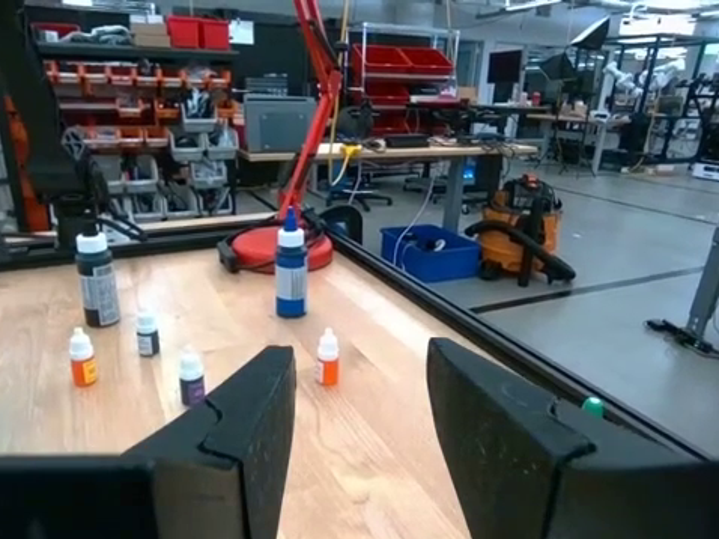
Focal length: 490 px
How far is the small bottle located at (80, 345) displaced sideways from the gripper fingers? left 0.205 m
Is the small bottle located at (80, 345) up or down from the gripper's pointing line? down
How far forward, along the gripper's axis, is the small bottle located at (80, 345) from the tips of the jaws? approx. 0.258 m
